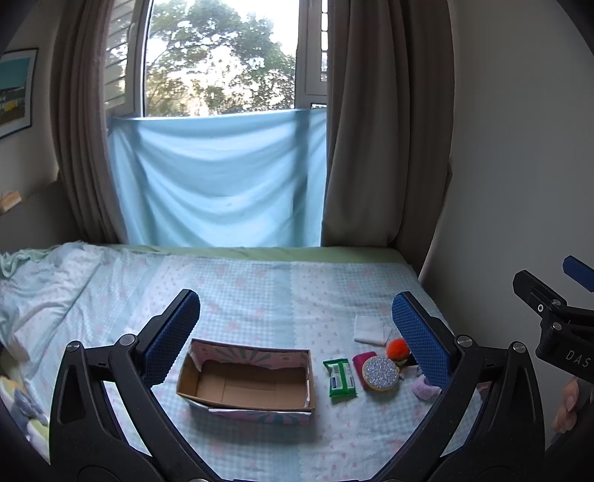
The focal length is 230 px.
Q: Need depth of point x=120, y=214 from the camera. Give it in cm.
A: 102.5 cm.
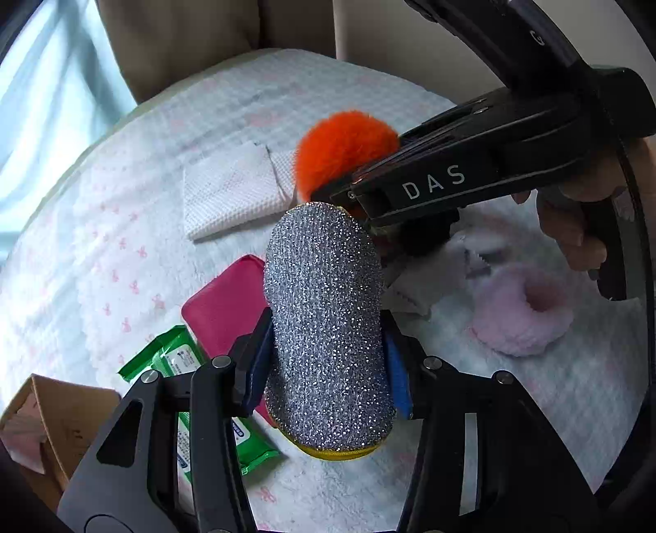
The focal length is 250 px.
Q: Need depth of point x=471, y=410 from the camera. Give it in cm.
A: 6.1 cm.
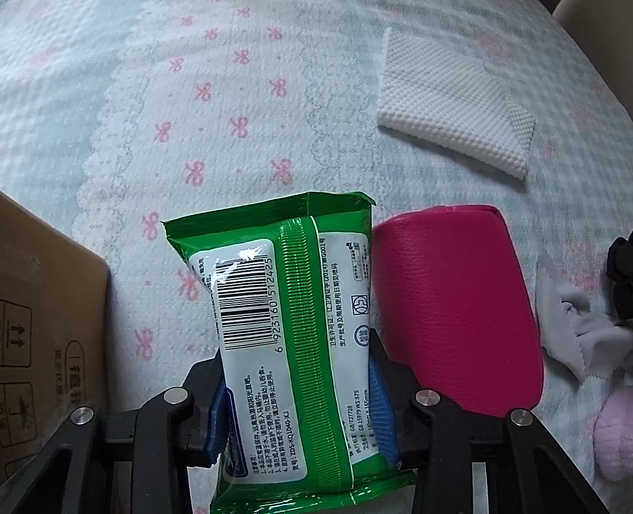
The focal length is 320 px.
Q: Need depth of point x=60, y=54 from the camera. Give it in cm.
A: 18.5 cm.
